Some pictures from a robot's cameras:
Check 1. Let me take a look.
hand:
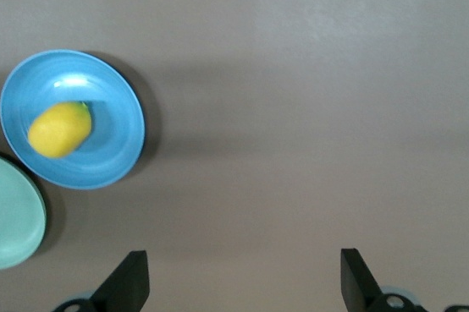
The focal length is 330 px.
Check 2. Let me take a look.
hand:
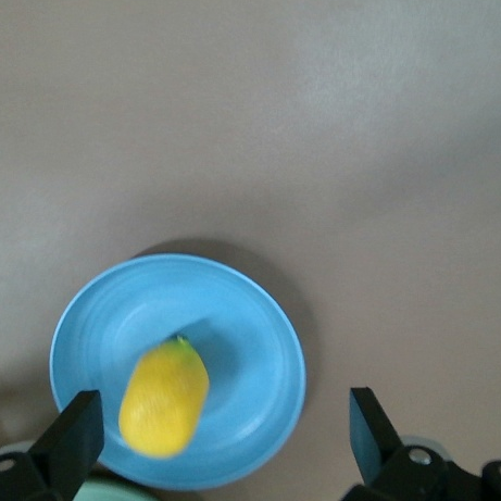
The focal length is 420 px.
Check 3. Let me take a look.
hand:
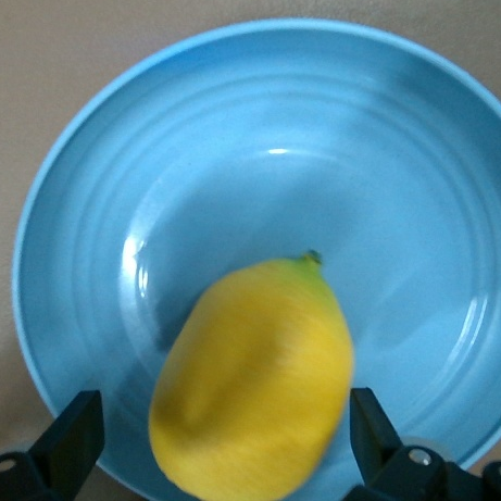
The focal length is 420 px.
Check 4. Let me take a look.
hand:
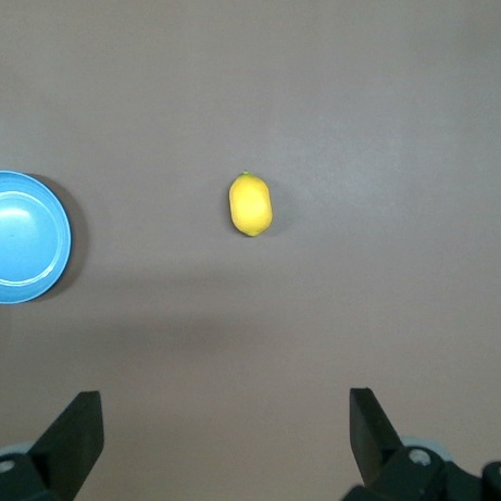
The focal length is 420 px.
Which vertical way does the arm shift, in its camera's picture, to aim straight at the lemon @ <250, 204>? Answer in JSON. {"result": "up"}
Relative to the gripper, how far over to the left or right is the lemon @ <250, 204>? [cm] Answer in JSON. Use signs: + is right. {"right_cm": 1}
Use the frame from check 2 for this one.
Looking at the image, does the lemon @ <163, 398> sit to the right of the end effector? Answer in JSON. {"result": false}
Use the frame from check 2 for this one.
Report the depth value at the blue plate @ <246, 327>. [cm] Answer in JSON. {"result_cm": 34}
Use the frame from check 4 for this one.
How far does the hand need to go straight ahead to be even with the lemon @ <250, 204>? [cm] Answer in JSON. {"result_cm": 42}
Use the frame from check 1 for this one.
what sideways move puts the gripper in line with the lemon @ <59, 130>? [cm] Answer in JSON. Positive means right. {"right_cm": -26}
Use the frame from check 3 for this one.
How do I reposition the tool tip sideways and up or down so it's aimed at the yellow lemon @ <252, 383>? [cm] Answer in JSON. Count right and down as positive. {"right_cm": 1, "down_cm": -2}
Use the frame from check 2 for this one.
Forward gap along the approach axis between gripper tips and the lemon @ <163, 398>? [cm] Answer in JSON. {"result_cm": 13}
